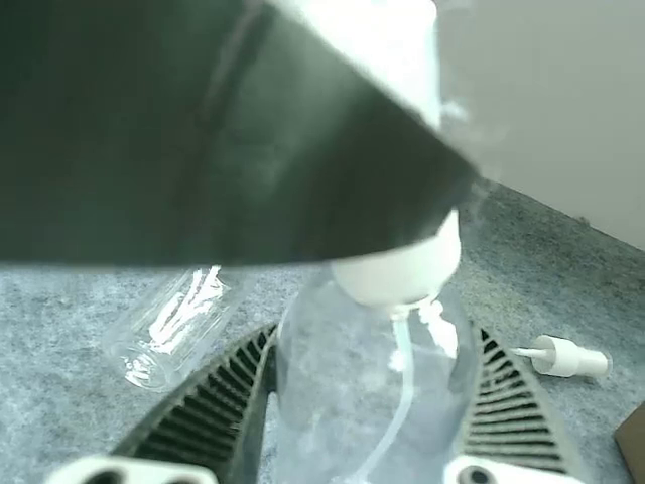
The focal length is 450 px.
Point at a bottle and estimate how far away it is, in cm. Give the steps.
Location: (377, 353)
Edges: (277, 347), (474, 347)
Apparent size = 474 - 277 = 197 px
True size ≈ 4.4 cm
Depth = focal length × true size / apparent size = 450 × 4.4 / 197 = 10.1 cm
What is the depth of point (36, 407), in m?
0.197
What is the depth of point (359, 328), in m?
0.091
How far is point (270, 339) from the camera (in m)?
0.112
